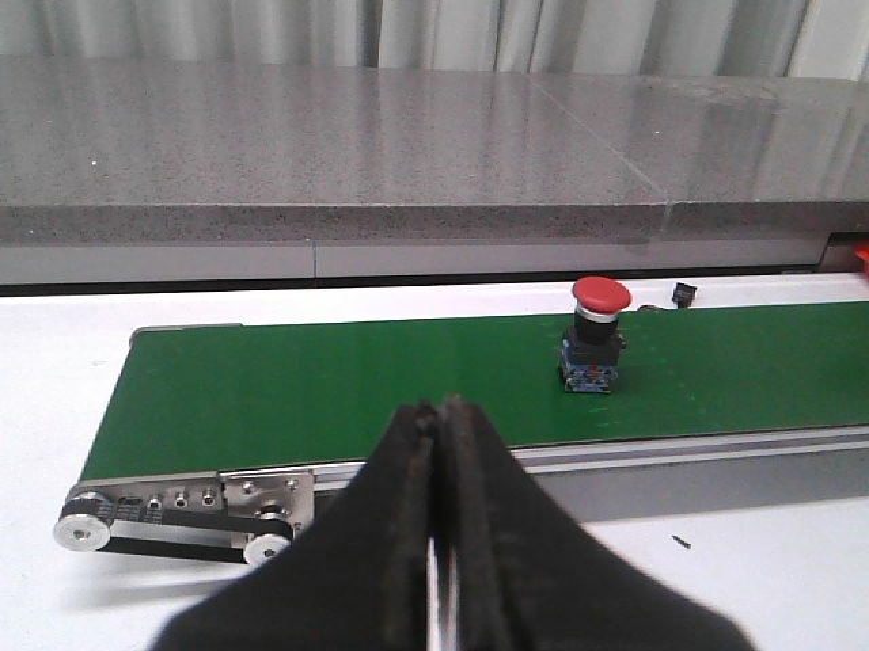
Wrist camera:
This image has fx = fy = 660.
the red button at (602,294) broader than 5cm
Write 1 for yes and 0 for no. 0
